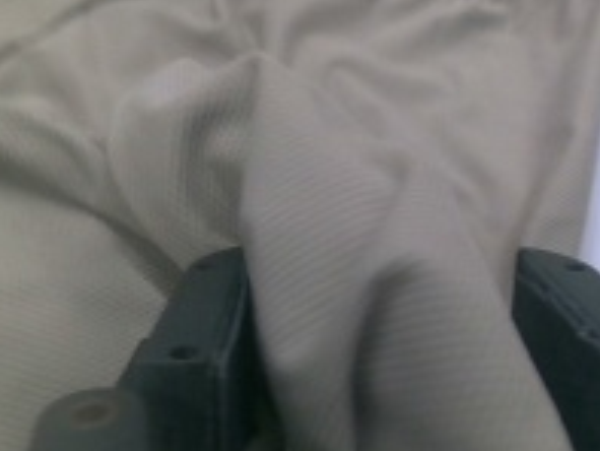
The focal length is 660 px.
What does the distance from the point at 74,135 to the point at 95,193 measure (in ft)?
0.06

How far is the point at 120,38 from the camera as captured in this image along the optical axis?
0.21 meters

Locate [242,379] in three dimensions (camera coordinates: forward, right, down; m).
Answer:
(0.084, -0.007, 0.020)

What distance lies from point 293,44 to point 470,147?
0.204 feet

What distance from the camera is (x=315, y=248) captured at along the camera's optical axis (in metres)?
0.09

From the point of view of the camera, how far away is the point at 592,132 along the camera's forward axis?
0.615 ft

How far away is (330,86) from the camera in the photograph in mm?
195

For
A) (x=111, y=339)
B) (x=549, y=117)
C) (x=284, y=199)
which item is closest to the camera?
(x=284, y=199)

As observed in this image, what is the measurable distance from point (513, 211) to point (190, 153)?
85 mm

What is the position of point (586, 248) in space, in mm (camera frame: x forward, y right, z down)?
(169, 75, 6)

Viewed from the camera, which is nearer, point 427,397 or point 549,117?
point 427,397

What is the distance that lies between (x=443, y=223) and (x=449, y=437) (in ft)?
0.11

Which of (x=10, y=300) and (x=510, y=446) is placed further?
(x=10, y=300)

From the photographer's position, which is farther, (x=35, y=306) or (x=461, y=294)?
(x=35, y=306)

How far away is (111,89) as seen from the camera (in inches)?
7.61

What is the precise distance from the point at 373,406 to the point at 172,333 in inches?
1.12

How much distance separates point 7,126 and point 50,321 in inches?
2.50

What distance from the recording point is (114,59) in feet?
0.66

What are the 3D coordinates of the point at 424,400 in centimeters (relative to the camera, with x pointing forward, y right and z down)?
(8.0, 1.5, 2.2)

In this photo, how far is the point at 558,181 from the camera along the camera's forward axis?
0.578 feet

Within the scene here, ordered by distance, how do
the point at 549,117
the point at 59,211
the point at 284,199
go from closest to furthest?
the point at 284,199 → the point at 59,211 → the point at 549,117

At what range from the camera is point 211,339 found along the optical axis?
0.259 feet

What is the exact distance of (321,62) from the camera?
0.20 meters
